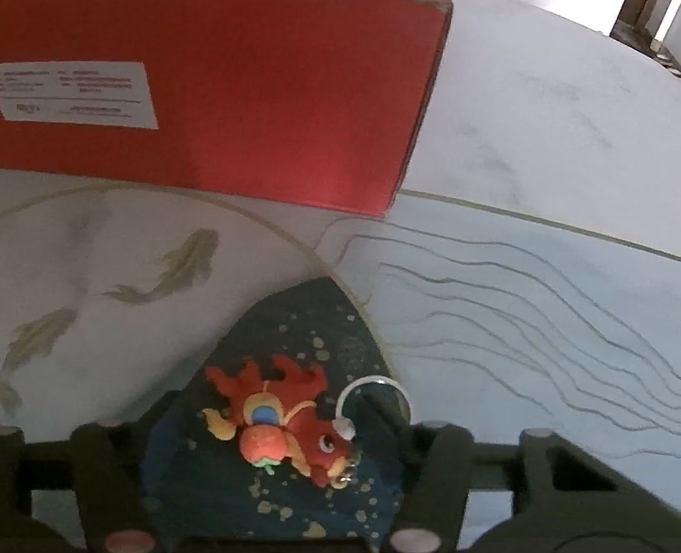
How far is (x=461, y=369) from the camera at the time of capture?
0.611 ft

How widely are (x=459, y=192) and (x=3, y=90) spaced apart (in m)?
0.220

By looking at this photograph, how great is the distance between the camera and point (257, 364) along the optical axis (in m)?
0.176

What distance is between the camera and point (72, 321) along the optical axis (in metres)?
0.173

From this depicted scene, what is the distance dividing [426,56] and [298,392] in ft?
0.385

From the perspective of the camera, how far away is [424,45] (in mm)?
138

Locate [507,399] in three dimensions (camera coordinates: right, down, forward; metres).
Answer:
(0.068, 0.048, 0.182)

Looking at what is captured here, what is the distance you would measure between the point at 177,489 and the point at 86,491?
9.4 centimetres

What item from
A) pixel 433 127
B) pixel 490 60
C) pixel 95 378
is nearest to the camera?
pixel 95 378

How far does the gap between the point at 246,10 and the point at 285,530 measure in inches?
6.61

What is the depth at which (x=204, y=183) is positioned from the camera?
0.210 metres

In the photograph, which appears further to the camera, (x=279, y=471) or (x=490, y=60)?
(x=490, y=60)

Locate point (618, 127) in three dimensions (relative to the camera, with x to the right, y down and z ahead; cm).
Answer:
(20.6, -10.8, 30.0)

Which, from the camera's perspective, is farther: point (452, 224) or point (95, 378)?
point (452, 224)

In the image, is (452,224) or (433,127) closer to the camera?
(452,224)

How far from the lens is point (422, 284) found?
0.204 meters

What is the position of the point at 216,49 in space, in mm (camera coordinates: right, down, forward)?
(-39, -76, 145)

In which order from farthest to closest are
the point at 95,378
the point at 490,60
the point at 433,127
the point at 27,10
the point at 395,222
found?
the point at 490,60, the point at 433,127, the point at 395,222, the point at 95,378, the point at 27,10

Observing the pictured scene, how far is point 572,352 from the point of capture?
0.198 metres

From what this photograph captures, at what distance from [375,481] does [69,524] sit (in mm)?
107

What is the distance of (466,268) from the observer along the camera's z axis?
0.697ft

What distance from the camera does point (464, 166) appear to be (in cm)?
24.8

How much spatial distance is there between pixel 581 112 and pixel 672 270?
130 mm
